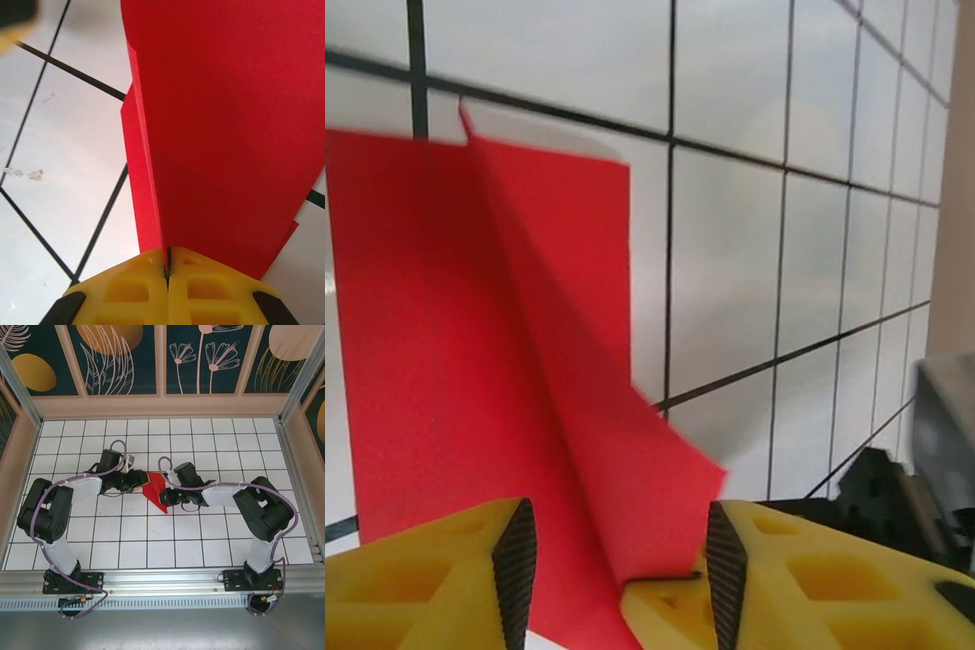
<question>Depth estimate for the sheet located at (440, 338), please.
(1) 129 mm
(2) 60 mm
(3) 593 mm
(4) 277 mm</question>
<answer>(1)</answer>
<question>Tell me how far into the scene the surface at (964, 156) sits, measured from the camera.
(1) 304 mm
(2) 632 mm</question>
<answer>(2)</answer>
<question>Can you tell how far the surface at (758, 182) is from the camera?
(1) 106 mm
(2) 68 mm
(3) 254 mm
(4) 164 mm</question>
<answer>(3)</answer>
